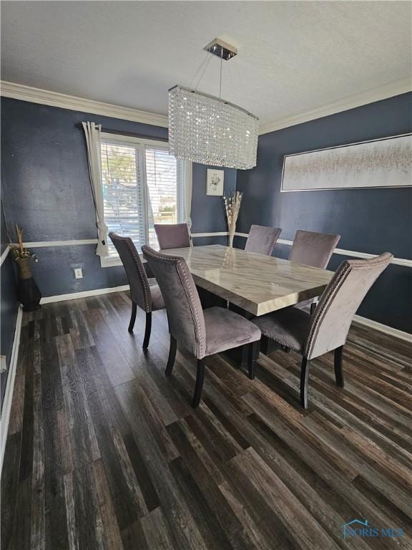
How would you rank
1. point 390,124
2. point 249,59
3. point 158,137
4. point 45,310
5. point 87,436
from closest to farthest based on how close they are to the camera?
point 87,436 → point 249,59 → point 390,124 → point 45,310 → point 158,137

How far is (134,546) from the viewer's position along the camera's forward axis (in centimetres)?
95

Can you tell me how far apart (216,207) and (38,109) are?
264 cm

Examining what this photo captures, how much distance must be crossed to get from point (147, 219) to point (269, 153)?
2.11m

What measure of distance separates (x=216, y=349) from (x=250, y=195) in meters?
3.26

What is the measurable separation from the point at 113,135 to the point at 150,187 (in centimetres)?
77

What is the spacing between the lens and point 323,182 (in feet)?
9.93

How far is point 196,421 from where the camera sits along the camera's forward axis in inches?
58.9

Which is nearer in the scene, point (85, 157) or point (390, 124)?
point (390, 124)

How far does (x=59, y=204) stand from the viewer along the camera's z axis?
3014 mm

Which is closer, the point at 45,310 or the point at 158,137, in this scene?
the point at 45,310

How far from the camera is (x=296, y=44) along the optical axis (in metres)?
1.79

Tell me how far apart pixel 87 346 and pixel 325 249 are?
244cm

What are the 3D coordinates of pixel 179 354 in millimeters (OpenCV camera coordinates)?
(-232, 709, 2176)

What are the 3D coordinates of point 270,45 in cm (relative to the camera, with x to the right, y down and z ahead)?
(47, -169, 181)

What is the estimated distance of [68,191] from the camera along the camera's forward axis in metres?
3.03

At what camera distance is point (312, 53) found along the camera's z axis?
188 cm

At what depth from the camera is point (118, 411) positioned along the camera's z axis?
5.10ft

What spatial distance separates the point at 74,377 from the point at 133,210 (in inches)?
93.9

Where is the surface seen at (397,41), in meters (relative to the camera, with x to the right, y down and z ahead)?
(1.36, -1.65, 1.74)

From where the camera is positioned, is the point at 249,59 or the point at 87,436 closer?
the point at 87,436

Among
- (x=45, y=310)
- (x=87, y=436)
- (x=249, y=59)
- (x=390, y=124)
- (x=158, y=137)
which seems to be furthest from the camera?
(x=158, y=137)

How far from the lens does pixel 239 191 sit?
4.35 meters
